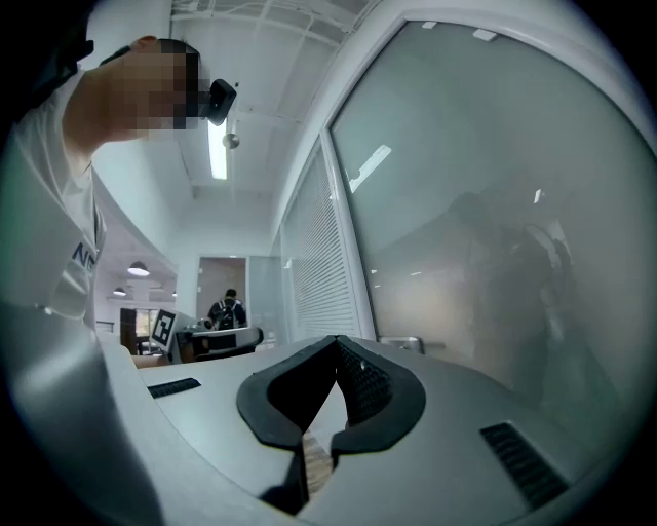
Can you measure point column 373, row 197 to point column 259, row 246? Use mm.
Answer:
about 2610 millimetres
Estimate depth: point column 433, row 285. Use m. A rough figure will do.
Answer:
about 0.33 metres
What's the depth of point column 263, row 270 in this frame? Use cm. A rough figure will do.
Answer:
about 255 centimetres
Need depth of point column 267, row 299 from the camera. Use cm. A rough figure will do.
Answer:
about 241 centimetres
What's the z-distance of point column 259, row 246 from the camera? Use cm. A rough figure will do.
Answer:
about 268 centimetres
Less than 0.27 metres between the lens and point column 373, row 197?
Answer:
no
